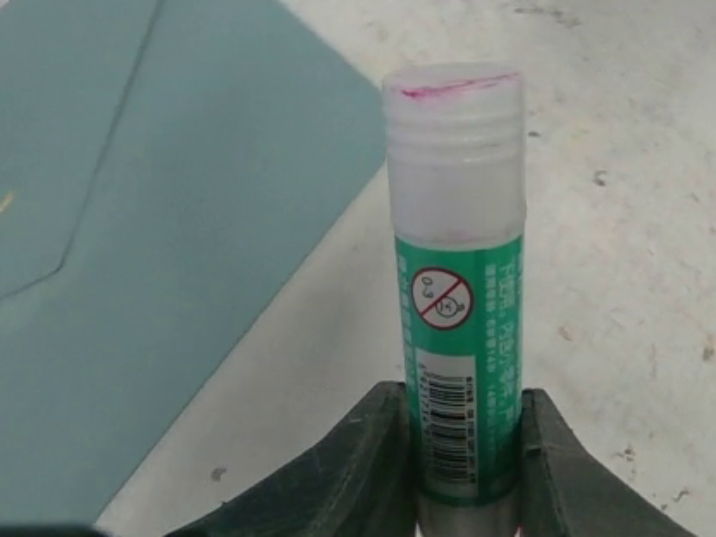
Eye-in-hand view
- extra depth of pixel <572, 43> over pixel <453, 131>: 18.7 cm
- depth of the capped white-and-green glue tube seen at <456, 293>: 10.9 cm
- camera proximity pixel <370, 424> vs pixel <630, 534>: Pixel <630, 534>
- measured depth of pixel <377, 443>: 10.8 cm
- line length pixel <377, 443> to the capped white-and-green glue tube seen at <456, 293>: 2.5 cm
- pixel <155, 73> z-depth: 24.6 cm
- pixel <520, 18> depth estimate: 28.2 cm
